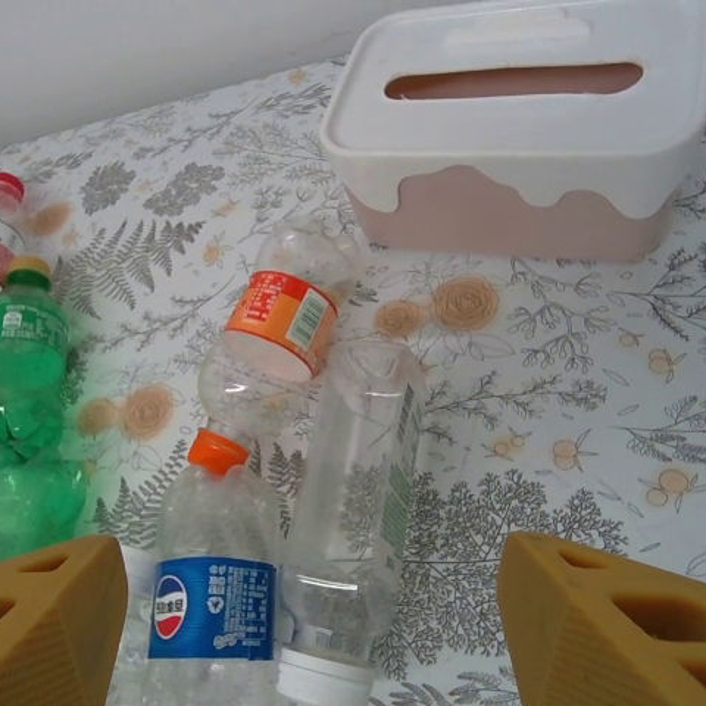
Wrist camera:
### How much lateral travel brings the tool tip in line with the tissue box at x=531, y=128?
109 mm to the right

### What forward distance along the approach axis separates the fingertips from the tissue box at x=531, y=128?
235 mm

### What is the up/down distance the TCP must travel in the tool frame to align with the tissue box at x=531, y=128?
45 mm up

